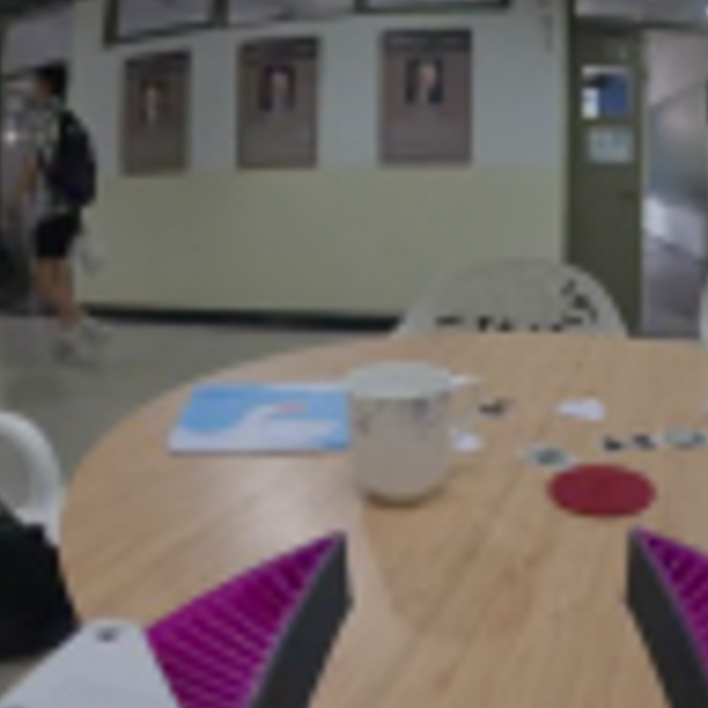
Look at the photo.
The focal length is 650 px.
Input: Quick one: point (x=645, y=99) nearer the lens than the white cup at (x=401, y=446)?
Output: Nope
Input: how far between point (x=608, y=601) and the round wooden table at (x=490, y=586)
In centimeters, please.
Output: 8
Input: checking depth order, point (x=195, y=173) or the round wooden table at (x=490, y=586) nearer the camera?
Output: round wooden table at (x=490, y=586)
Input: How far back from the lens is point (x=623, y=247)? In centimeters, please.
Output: 382
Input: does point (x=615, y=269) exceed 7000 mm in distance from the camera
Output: Nope
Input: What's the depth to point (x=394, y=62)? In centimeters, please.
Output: 375
